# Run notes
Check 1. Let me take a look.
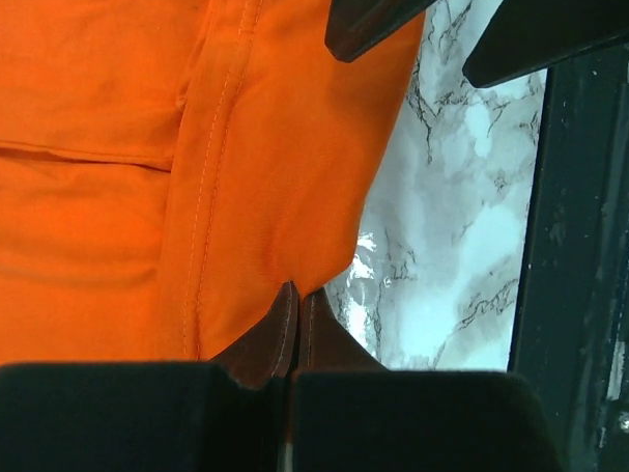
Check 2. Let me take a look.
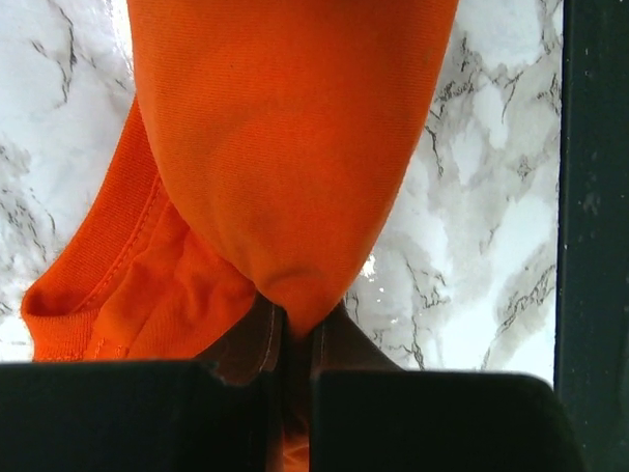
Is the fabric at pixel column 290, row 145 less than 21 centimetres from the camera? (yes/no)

Yes

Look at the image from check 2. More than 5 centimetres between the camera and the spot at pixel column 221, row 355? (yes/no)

Yes

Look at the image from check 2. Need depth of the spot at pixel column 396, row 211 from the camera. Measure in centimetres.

17.5

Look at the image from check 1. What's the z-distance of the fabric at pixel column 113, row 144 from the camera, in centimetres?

18.0

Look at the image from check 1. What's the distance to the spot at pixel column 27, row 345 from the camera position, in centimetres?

18.0

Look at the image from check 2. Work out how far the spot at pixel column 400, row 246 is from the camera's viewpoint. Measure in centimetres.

18.0

